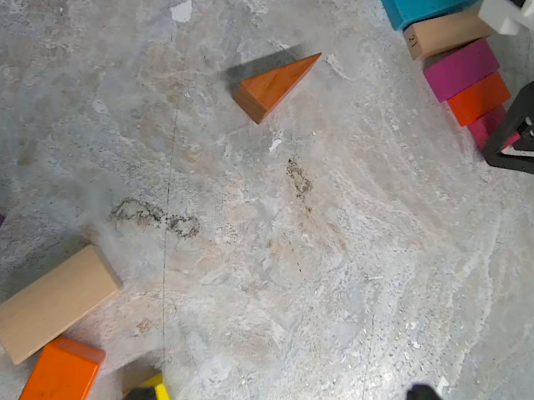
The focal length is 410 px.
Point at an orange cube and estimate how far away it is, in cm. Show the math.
Location: (63, 376)
Endpoints: (35, 367), (89, 391)
Span in the image = √((89 - 35)² + (391 - 367)²) = 59 px
Physical span ≈ 2.9 cm
Depth = focal length × physical span / span in the image = 410 × 2.9 / 59 = 20.2 cm
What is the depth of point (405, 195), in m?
0.313
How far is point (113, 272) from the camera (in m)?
0.235
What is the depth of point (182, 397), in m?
0.248
